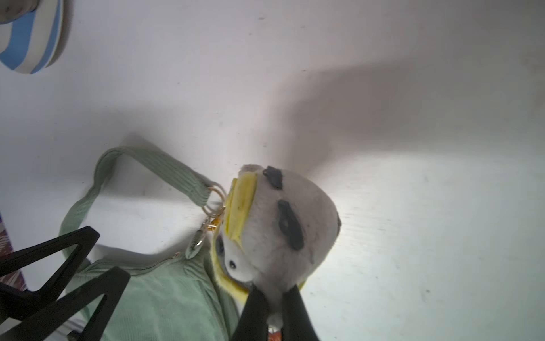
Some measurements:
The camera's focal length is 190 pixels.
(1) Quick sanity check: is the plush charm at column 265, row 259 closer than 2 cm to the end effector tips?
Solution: No.
